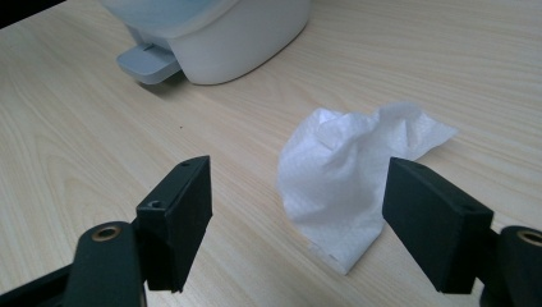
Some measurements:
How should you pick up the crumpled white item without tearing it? Pinch a raised fold gently
What is the true 3D distance from the tissue at [352, 166] to pixel [56, 141]? Give it in centimeters. They're about 26.5 cm apart.
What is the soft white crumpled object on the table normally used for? Wiping or cleaning
how far away is the pedal at [150, 63] from the camera in this shot
Give it in centimeters. That's 25.7 cm.
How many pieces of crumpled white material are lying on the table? One
